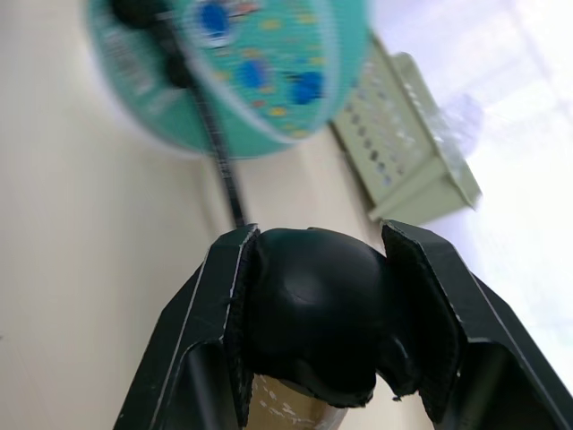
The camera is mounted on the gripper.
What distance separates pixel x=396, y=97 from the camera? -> 44.7 cm
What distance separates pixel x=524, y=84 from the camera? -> 61.0 cm
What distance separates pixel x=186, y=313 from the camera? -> 6.2 cm
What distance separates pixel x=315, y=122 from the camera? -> 23.6 cm
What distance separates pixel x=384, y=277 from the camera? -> 7.7 cm
